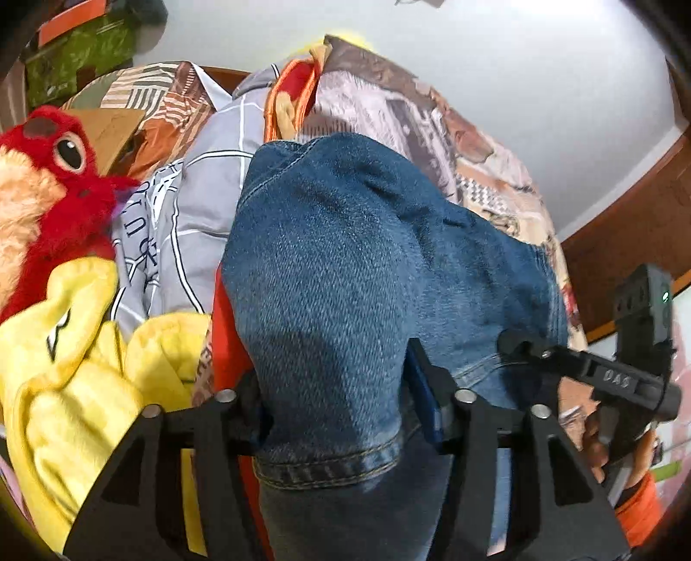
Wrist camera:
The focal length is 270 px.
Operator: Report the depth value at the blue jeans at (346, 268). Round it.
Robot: 9 cm.
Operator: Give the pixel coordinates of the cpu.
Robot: No cpu in view.
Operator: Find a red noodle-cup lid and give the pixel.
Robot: Red noodle-cup lid not found.
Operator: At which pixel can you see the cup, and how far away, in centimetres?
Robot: Not in frame.
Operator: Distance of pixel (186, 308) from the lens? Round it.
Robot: 19 cm.
